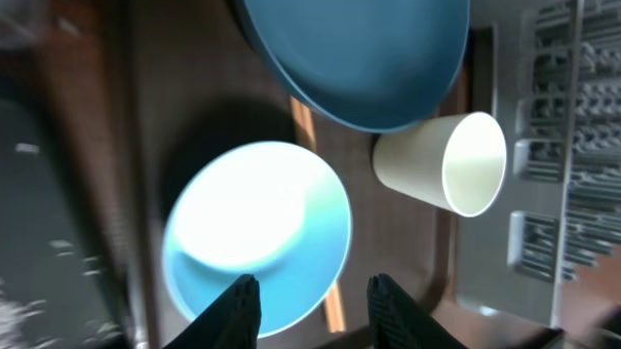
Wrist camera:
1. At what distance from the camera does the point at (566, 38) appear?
about 27.7 centimeters
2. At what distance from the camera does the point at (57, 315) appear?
about 18.9 centimeters
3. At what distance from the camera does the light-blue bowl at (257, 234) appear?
about 24.1 centimeters
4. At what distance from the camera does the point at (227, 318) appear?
about 6.7 centimeters
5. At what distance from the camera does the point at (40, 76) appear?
about 17.2 centimeters
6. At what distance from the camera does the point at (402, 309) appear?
about 7.0 centimeters
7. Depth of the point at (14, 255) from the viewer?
about 17.6 centimeters
